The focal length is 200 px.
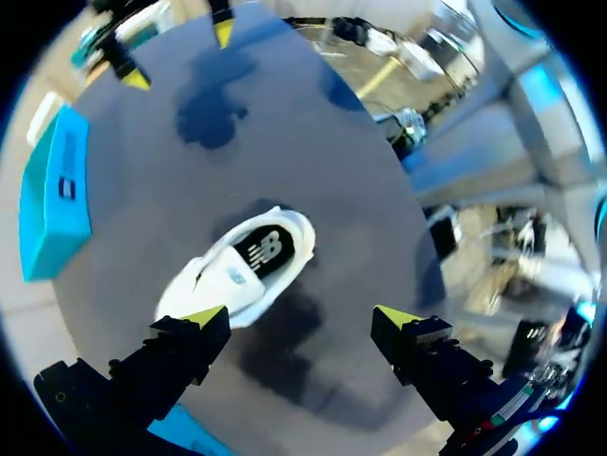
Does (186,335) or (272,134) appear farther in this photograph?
(272,134)

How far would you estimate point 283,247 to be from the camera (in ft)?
0.862

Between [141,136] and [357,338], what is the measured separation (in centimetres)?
58.0

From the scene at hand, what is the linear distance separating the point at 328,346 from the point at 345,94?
49.0 cm

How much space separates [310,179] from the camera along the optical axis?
32.0 centimetres

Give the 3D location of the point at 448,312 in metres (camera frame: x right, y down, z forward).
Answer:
(0.340, 0.185, 0.349)

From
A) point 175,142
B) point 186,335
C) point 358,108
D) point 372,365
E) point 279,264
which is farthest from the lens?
point 358,108

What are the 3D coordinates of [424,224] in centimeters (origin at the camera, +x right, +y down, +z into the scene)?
(24.4, -1.6, 34.7)

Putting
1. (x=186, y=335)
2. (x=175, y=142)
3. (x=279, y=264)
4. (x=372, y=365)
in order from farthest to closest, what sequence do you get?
(x=372, y=365) → (x=175, y=142) → (x=279, y=264) → (x=186, y=335)

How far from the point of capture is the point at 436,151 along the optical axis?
1.716 ft

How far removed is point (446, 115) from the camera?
45.0 centimetres

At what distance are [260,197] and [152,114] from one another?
32.5 centimetres

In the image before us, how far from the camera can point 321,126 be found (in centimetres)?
32.9

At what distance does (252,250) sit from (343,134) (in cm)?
26.0

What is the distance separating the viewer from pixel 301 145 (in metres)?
0.321

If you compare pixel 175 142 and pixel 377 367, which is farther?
pixel 377 367

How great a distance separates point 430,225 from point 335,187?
0.790 meters

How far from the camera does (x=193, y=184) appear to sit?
0.291 metres

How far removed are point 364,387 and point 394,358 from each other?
370 millimetres

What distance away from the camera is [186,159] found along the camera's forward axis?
0.292 m

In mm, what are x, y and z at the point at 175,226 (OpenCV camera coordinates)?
(-207, -10, 283)

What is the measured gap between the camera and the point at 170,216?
282 mm

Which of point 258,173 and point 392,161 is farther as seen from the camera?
point 392,161
